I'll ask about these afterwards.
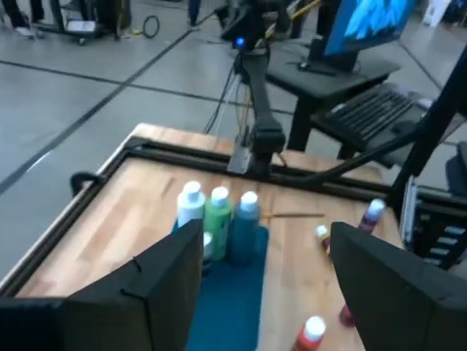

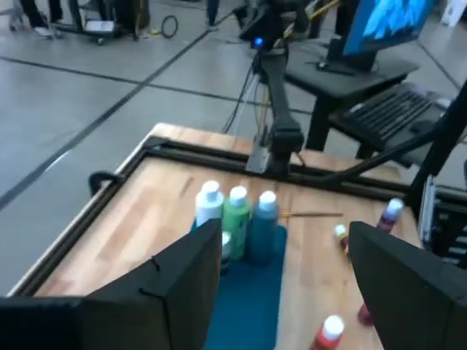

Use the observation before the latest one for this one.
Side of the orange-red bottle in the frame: right.
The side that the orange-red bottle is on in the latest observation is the right.
